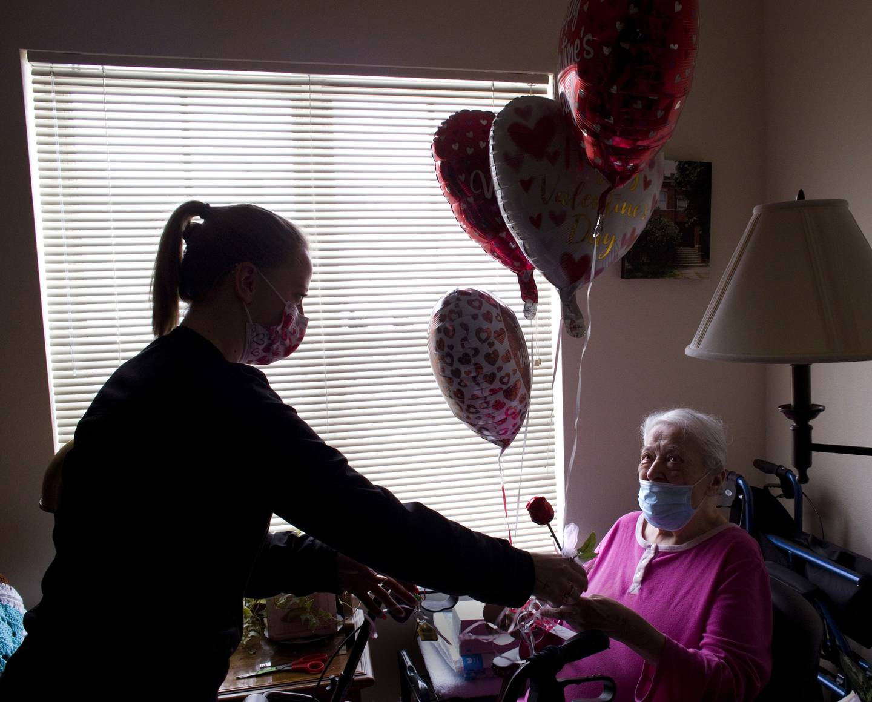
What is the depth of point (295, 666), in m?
1.760
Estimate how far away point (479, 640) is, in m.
1.822
